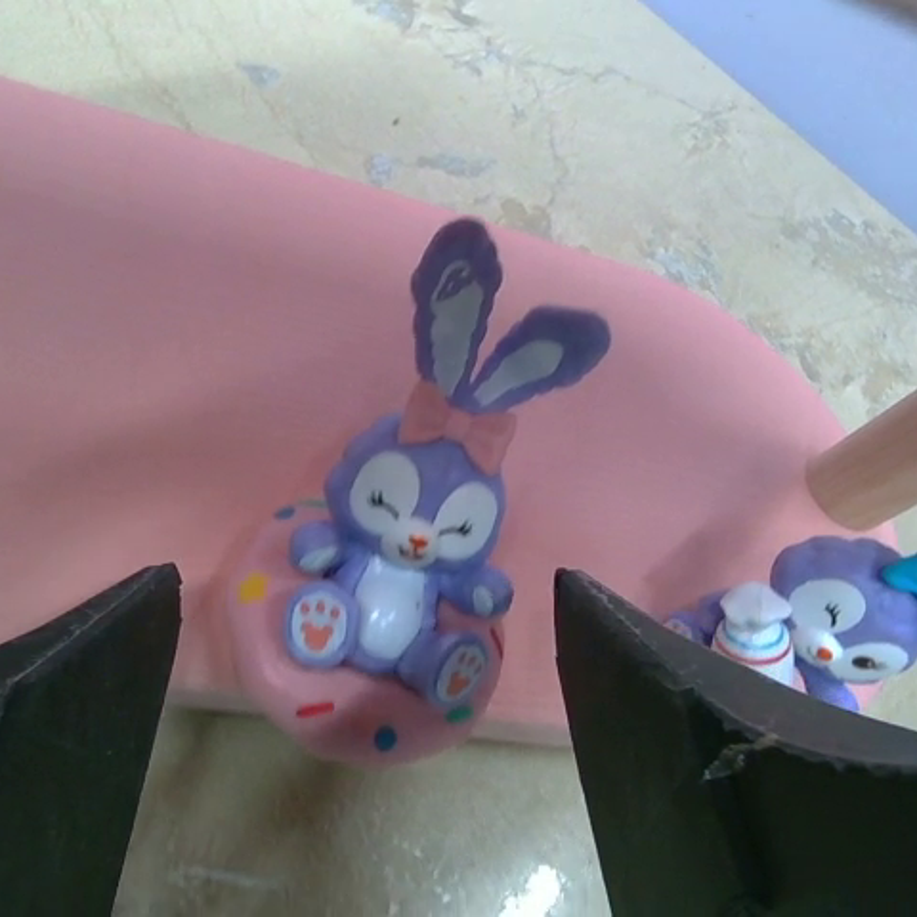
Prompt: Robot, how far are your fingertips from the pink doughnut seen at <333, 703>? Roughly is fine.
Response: ~0.02 meters.

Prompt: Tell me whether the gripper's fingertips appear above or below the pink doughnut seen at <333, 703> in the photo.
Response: Above.

